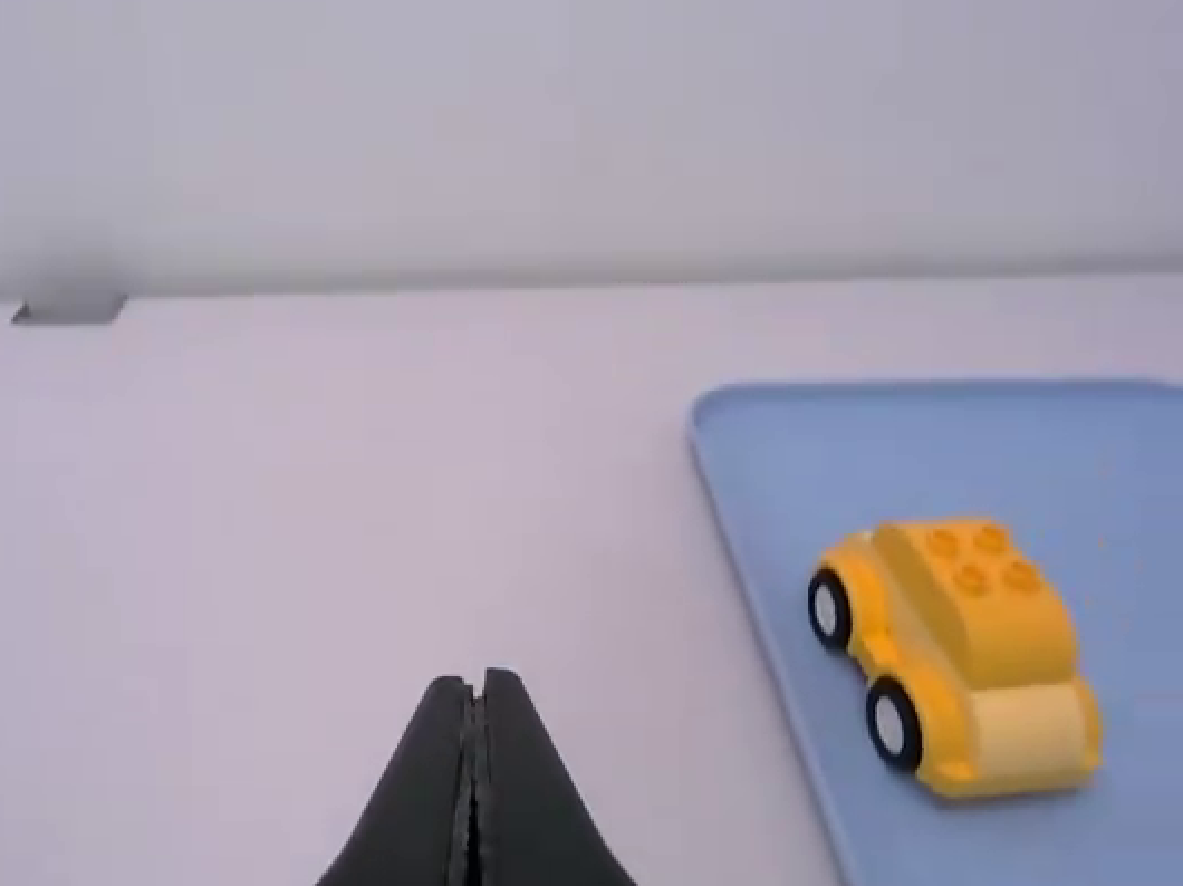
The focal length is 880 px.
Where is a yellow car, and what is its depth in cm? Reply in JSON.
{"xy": [983, 708], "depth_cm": 25.4}
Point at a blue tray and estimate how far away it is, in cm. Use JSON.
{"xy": [1072, 463], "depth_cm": 40.9}
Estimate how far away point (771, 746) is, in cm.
29.1
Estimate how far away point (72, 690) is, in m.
0.313
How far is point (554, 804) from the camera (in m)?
0.065
